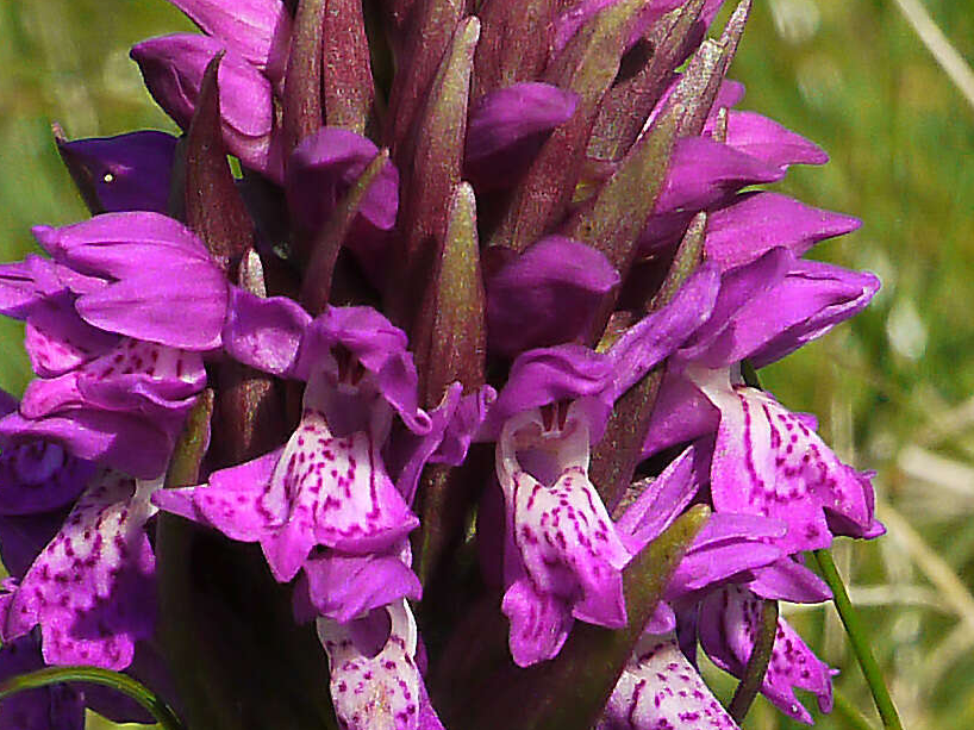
Q1. Distance of the spotted lip petal seen at column 305, row 501 from the lens in millimeters? Answer in a sentence.
A1. The spotted lip petal seen at column 305, row 501 has a depth from the camera of 143 mm.

Q2. Guess how far the individual orchid floret seen at column 324, row 440 is from the lens. (Unit: millimeters) Answer in a sentence.
A2. Along the camera's viewing axis, the individual orchid floret seen at column 324, row 440 is 147 mm out.

Q3. Depth of the magenta petal seen at column 556, row 538 from the viewer in millimeters? Answer in a sentence.
A3. The camera sees the magenta petal seen at column 556, row 538 at a depth of 144 mm.

Q4. Does point column 23, row 486 sit beyond the 90 mm mark from the camera?
A4. Yep

Q5. what is distance of point column 68, row 585 to the camera
(Unit: millimeters) Answer in a sentence.
A5. The camera is separated from point column 68, row 585 by 149 mm.

